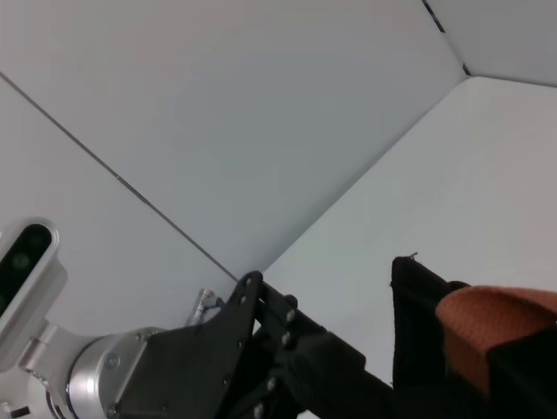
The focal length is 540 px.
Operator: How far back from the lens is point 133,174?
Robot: 25.3 inches
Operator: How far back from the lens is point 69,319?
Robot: 26.5 inches
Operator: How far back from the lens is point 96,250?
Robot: 25.8 inches
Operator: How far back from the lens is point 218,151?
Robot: 26.5 inches
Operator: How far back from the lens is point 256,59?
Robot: 25.8 inches
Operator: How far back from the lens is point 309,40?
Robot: 26.5 inches
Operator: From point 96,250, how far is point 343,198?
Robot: 12.5 inches
